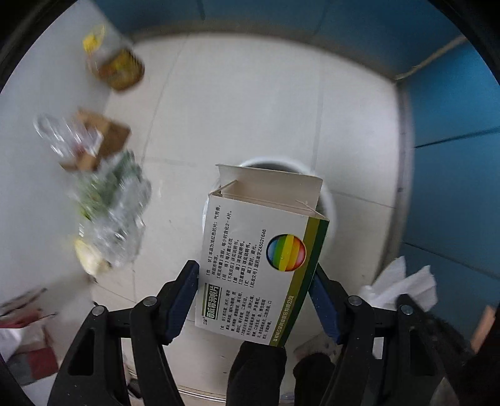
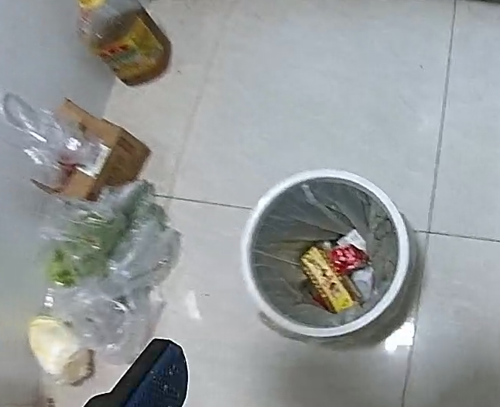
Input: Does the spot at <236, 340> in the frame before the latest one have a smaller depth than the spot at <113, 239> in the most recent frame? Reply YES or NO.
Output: YES
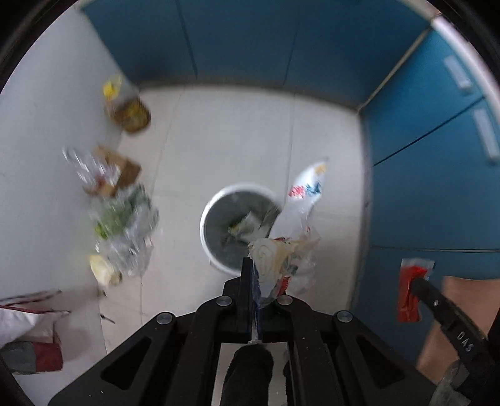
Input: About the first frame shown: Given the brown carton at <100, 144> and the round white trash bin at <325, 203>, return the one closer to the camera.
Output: The round white trash bin
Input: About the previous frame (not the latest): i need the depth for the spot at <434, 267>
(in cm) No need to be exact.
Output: Around 86 centimeters
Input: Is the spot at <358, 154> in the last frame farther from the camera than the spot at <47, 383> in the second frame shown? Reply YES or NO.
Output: NO
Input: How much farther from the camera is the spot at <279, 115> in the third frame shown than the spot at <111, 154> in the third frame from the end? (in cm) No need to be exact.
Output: 29 centimeters
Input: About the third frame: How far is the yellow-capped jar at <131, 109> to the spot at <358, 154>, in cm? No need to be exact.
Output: Around 108 centimeters
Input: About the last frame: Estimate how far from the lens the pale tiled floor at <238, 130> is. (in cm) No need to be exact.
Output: Around 80 centimeters
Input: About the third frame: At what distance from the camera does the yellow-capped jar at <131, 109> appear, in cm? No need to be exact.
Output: Around 64 centimeters
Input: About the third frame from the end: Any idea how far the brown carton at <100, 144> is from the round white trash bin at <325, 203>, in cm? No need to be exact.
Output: Around 67 centimeters
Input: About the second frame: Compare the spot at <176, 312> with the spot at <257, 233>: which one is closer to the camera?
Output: The spot at <257, 233>
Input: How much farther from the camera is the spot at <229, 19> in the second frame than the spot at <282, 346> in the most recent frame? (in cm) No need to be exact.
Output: 52 centimeters
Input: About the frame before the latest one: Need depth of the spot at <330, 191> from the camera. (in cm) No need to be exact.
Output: Around 73 centimeters
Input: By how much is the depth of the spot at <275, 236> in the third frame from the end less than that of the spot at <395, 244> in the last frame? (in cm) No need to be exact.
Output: 39 centimeters
